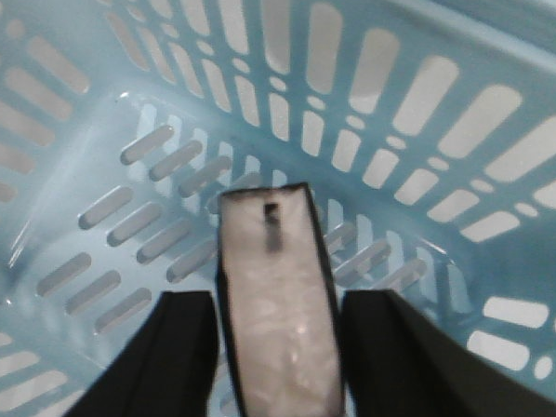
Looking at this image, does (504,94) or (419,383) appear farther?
(504,94)

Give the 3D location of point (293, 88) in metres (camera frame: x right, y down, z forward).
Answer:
(0.007, -0.051, 0.197)

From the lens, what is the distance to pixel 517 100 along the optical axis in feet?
0.435

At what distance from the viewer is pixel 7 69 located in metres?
0.221

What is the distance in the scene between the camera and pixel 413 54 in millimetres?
138

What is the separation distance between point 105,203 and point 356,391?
229mm

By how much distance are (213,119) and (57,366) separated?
167 millimetres

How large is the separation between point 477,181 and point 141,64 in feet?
0.639

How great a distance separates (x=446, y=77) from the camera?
14.0 cm

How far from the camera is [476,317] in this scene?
0.796ft

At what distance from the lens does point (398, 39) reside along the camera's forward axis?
13.5cm

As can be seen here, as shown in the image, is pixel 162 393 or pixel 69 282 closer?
pixel 162 393

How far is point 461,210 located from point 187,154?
0.163 meters

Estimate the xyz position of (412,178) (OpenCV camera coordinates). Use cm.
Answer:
(6.3, -1.4, 21.7)

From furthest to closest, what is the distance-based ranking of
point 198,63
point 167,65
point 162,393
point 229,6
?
1. point 167,65
2. point 198,63
3. point 229,6
4. point 162,393

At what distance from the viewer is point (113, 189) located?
28.6 centimetres

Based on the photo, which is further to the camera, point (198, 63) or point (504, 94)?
point (198, 63)

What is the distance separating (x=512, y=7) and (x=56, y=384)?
0.254m

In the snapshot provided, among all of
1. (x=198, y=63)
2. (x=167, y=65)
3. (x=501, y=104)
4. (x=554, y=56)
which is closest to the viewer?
(x=554, y=56)

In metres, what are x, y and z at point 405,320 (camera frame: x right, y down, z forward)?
(0.026, 0.023, 0.095)

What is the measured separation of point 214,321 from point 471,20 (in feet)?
0.330

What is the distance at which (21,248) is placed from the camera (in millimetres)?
279

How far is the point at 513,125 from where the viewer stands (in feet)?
0.473
